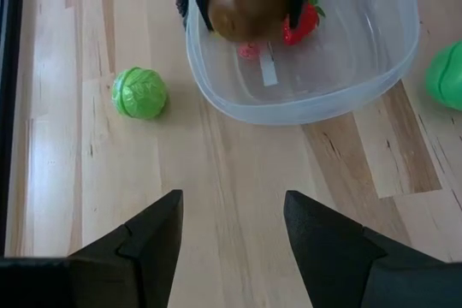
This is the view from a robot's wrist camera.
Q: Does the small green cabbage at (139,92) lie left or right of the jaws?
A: The small green cabbage at (139,92)? left.
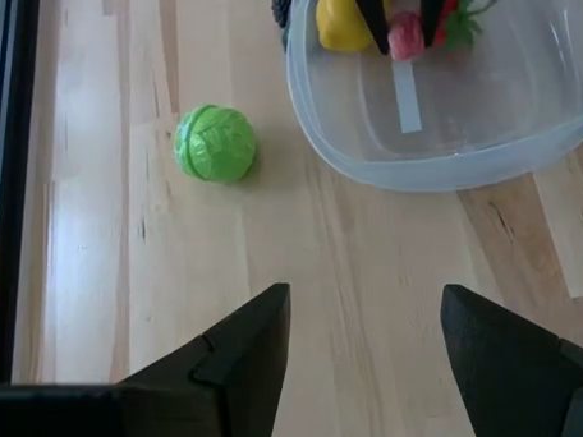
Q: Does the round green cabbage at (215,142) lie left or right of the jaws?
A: The round green cabbage at (215,142)? left.
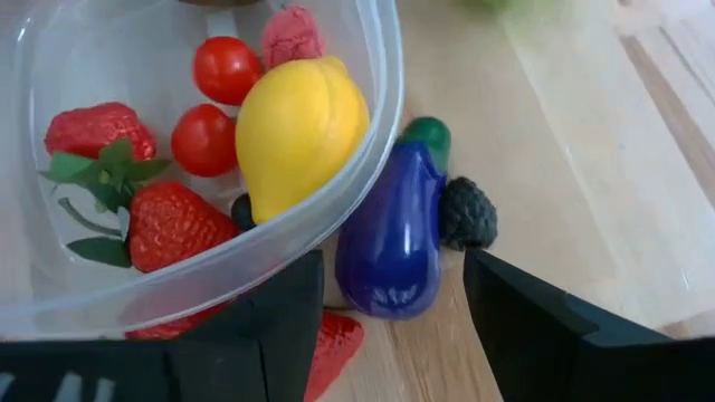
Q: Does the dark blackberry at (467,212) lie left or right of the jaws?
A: The dark blackberry at (467,212)? right.
